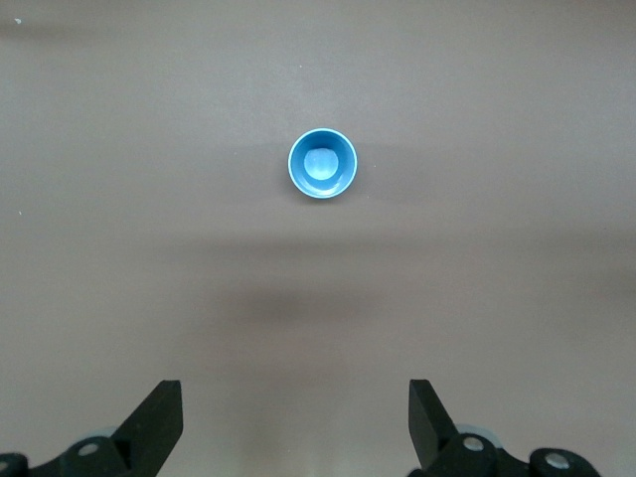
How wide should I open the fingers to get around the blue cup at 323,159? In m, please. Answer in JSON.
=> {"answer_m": 0.088}
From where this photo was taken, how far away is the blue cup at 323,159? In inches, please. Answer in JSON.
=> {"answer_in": 20.9}
